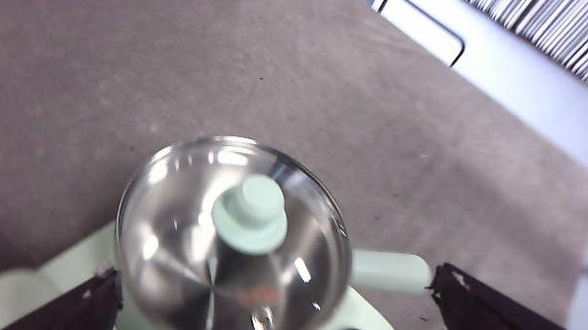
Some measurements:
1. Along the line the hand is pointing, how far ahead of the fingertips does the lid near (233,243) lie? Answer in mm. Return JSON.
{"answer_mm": 133}
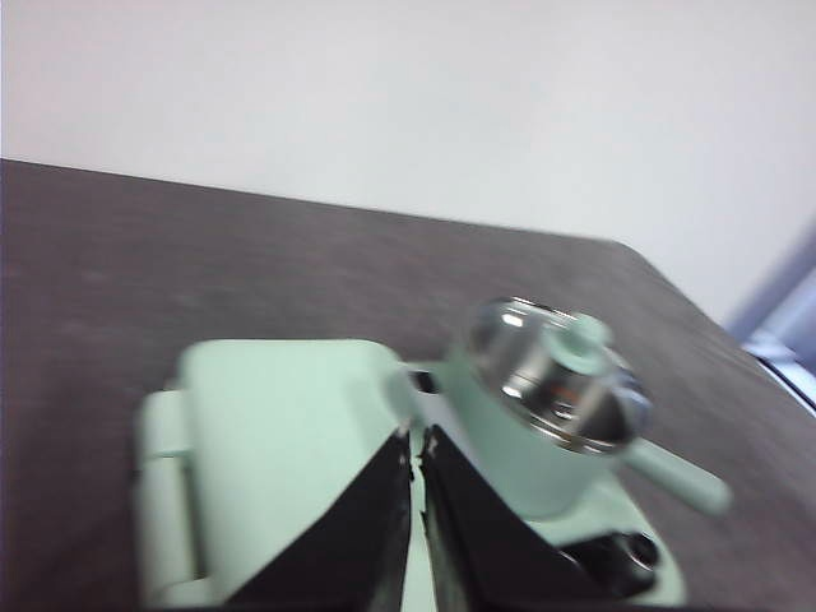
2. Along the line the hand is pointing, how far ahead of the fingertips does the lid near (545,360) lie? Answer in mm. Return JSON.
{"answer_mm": 276}
